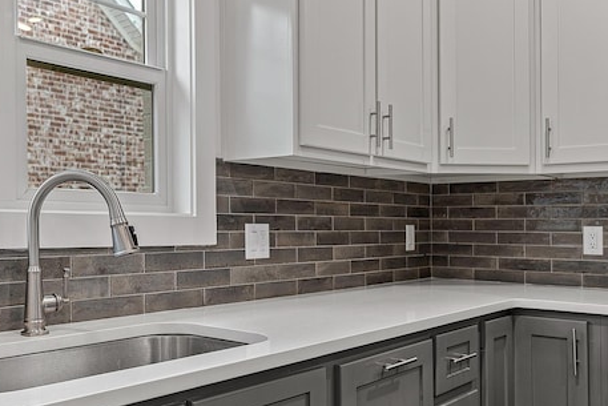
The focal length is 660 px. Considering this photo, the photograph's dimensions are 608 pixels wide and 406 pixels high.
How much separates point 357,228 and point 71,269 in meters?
1.39

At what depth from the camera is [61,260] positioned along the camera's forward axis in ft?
5.70

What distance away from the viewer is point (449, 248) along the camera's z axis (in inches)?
130

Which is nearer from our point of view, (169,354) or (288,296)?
(169,354)

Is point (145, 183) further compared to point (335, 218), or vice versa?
point (335, 218)

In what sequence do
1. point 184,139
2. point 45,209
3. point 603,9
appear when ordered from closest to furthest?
point 45,209, point 184,139, point 603,9

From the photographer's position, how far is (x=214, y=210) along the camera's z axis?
2151 millimetres

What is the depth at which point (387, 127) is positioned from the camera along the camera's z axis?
7.93 feet

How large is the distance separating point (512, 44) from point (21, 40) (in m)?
1.91

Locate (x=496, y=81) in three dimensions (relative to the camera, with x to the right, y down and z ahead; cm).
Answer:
(78, -49, 276)

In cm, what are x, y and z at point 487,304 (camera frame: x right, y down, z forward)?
(61, 34, 225)

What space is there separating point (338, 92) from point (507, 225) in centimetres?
132

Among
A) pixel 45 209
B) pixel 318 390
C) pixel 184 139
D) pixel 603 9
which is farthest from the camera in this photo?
pixel 603 9

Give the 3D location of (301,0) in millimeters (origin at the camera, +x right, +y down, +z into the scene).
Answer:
(-10, -629, 2084)

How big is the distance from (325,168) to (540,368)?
41.3 inches

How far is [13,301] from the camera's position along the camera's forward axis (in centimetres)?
163

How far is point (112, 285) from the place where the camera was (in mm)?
1861

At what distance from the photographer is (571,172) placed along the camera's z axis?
2.72m

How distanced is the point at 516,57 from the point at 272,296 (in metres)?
1.40

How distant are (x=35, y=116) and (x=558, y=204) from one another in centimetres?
224

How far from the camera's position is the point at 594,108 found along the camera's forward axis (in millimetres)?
2655

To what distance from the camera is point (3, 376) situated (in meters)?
1.40

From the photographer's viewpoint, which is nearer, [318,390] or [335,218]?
[318,390]
